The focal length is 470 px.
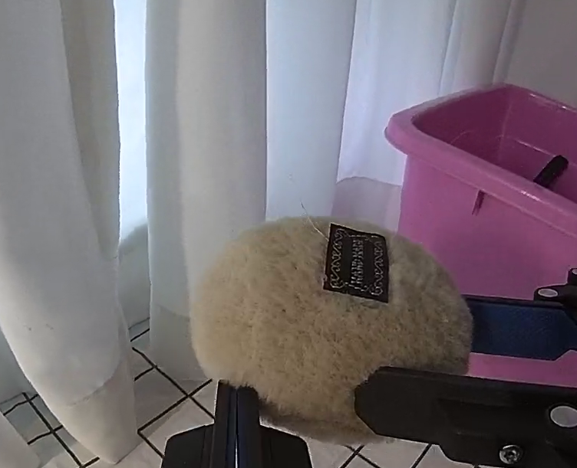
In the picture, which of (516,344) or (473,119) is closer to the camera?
(516,344)

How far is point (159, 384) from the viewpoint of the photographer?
333mm

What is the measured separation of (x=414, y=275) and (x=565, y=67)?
546 mm

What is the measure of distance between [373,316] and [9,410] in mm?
308

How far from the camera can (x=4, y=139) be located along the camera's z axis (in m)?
0.15

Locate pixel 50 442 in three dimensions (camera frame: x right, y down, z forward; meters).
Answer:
(-0.162, 0.142, 0.272)

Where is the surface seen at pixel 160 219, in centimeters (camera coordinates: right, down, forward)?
(-7.3, -0.9, 26.6)

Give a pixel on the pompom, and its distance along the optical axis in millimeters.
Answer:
(328, 334), 105 millimeters

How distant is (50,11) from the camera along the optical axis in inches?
6.23

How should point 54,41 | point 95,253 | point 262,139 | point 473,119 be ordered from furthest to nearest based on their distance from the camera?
point 473,119 > point 262,139 > point 95,253 > point 54,41

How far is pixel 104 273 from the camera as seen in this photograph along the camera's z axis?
24.4 cm

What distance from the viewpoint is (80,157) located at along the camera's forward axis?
0.21m

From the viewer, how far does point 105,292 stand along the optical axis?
0.24m

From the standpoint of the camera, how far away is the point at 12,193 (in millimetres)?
164

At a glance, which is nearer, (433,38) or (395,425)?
(395,425)

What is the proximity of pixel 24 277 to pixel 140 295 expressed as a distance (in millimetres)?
186

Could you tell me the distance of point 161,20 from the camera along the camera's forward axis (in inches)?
8.13

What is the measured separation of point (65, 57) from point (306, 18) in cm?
17.8
